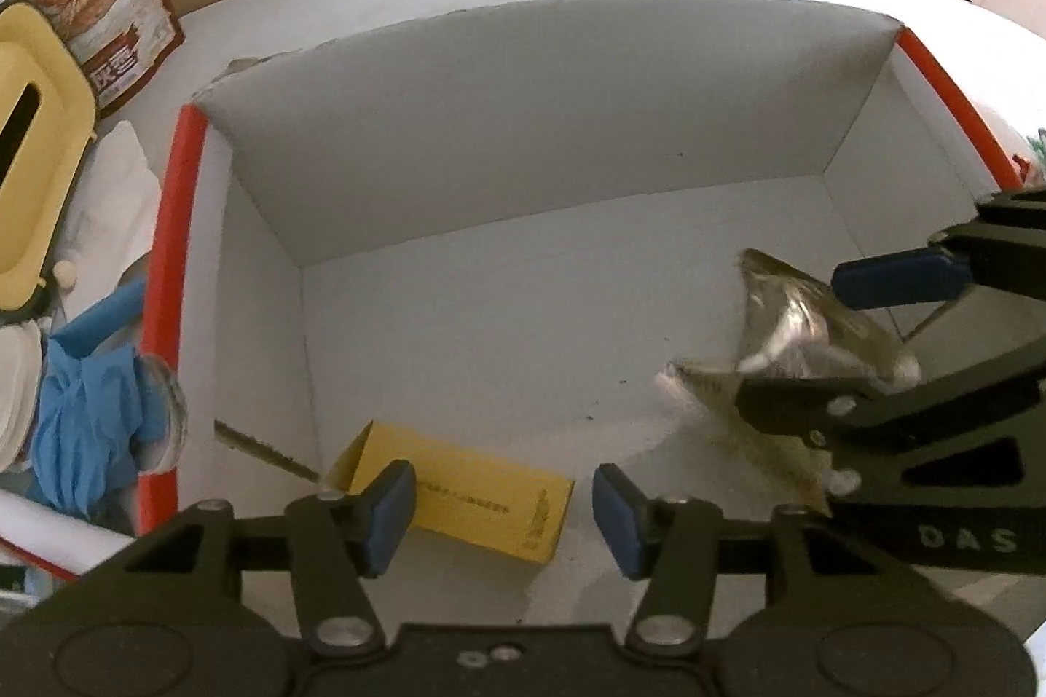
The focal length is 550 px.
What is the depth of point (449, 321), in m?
0.22
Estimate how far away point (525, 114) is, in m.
0.19
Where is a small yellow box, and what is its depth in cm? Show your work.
Location: (484, 500)
Edges: (435, 531), (460, 448)
Size in pixels = √((460 - 435)² + (531 - 448)²) = 87 px
Actual size ≈ 2.7 cm
Distance from the camera = focal length · actual size / size in pixels = 550 · 2.7 / 87 = 17.1 cm
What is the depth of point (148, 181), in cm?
26.1
